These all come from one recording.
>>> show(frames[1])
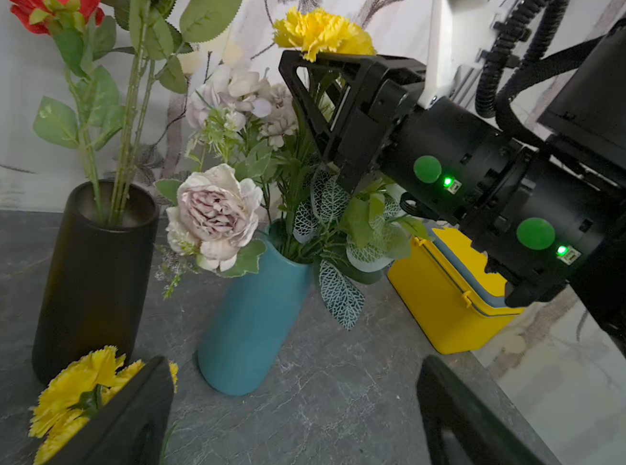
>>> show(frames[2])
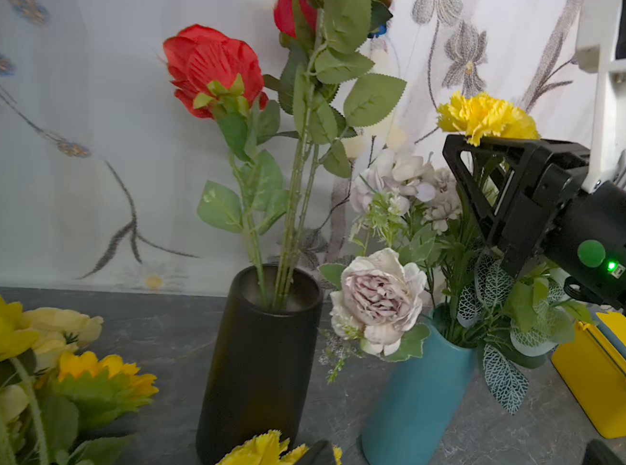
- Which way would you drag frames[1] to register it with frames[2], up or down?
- Down.
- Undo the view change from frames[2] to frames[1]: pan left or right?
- Left.
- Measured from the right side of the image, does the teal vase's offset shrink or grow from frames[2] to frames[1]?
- Grow.
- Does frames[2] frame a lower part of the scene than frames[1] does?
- No.
